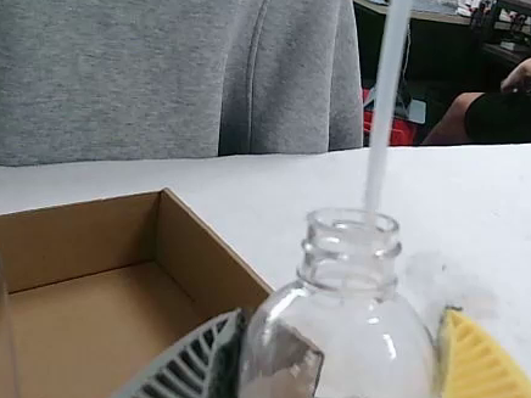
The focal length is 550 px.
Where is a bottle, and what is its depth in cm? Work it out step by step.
Pixel: (336, 385)
Edges: (242, 351), (435, 367)
Size in the image = sqrt((435 - 242)^2 + (367 - 351)^2) = 194 px
Real size: about 3.9 cm
Distance from the camera = focal length * real size / size in the image = 550 * 3.9 / 194 = 11.1 cm
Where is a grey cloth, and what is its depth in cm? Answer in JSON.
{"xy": [95, 41], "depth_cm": 40.0}
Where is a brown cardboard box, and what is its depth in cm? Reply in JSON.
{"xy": [112, 279], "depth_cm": 32.2}
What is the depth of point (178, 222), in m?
0.309
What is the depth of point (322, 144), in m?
0.555
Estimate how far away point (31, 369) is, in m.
0.260
